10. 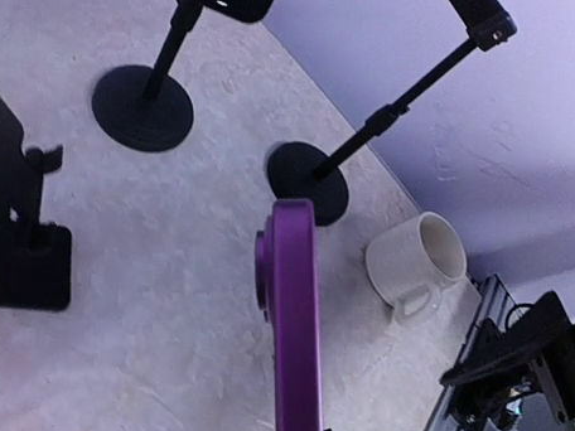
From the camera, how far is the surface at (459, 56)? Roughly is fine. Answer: 37 centimetres
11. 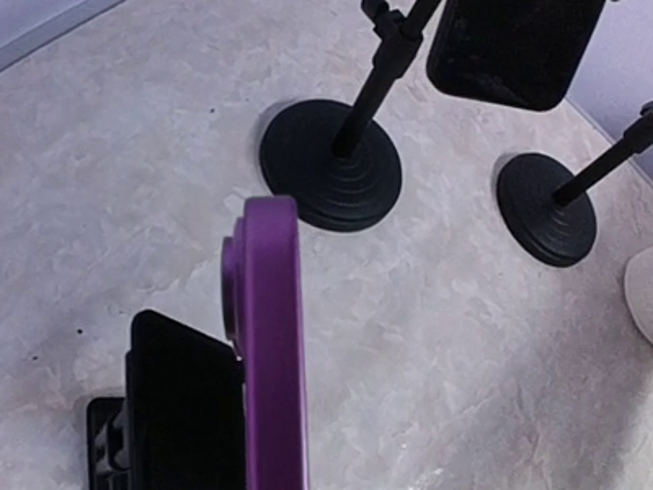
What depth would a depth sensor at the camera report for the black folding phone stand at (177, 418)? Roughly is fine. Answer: 17 centimetres
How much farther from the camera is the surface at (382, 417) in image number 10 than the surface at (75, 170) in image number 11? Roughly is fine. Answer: 7 centimetres
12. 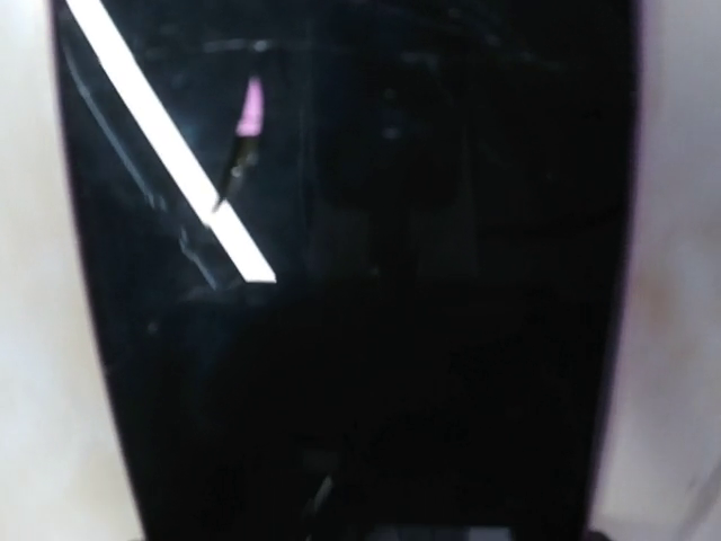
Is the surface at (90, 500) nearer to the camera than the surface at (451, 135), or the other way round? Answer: the surface at (451, 135)
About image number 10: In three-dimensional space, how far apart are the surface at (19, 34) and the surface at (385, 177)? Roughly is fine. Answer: 53 centimetres
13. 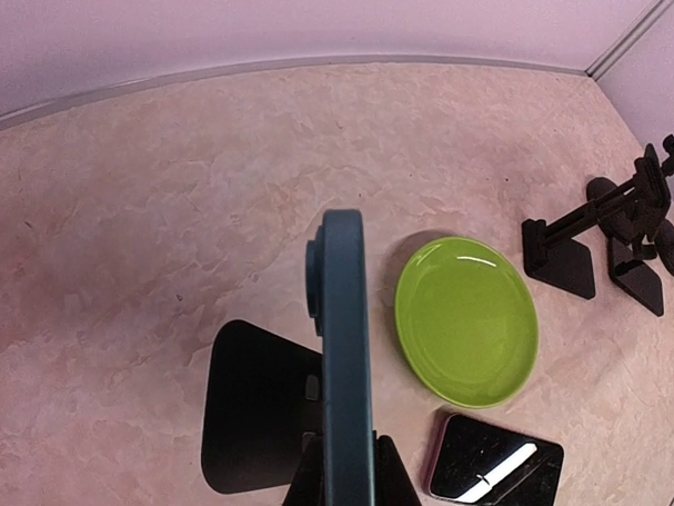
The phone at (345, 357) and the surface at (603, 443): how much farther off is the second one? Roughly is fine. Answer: 26 centimetres
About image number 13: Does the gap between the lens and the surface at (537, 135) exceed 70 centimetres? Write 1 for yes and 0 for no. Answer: 0
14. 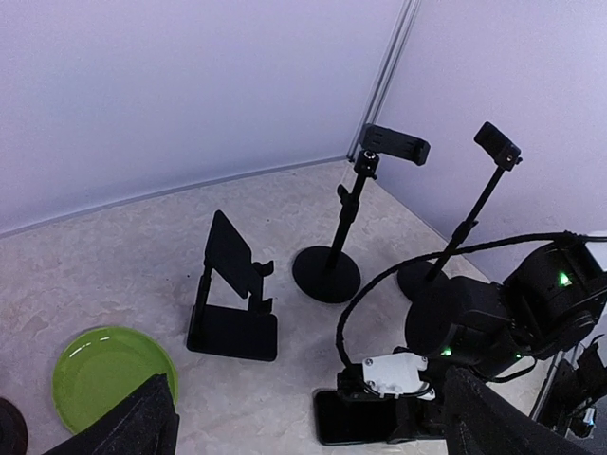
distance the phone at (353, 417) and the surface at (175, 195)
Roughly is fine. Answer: 48 centimetres
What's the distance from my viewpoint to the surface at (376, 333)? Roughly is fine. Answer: 48 centimetres
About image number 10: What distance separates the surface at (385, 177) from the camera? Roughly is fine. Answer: 66 centimetres
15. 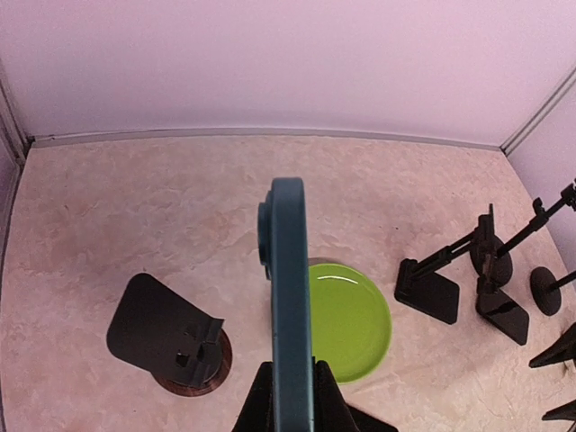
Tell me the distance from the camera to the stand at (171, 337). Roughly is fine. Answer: 23 centimetres
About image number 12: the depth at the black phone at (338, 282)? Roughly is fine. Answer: 8 centimetres
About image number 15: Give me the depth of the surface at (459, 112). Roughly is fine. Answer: 63 centimetres
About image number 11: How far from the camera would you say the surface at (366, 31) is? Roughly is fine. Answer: 53 centimetres
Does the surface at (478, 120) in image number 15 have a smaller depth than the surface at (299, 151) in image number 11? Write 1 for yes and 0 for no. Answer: 0
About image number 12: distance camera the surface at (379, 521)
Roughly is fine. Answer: 9 centimetres
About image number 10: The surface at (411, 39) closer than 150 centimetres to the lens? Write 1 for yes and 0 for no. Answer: 1
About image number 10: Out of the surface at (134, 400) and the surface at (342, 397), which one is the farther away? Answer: the surface at (342, 397)
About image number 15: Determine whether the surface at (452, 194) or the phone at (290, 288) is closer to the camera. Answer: the phone at (290, 288)
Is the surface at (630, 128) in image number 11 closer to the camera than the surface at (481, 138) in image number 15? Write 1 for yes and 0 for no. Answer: 1
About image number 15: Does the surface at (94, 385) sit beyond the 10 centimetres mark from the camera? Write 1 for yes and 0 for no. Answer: 1
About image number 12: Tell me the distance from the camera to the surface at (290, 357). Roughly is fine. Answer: 8 centimetres
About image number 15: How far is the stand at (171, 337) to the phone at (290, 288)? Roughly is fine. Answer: 21 centimetres
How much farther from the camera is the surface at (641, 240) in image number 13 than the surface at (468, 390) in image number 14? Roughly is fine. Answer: 22 centimetres
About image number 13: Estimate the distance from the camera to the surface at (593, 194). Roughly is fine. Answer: 47 centimetres
